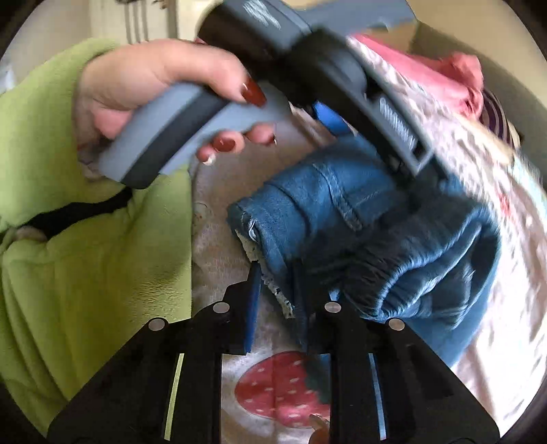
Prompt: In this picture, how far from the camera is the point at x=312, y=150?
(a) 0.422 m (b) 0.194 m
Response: b

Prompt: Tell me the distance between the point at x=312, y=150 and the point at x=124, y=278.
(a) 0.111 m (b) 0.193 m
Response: b

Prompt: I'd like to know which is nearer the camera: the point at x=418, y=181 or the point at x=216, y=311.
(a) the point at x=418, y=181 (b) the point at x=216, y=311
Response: b

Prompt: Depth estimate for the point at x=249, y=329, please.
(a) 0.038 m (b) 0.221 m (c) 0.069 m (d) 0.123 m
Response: c

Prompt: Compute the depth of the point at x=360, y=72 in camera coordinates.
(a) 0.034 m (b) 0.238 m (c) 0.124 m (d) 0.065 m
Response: d

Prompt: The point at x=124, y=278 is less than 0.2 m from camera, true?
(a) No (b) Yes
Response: b

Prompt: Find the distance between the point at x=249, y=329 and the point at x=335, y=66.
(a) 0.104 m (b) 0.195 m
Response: a

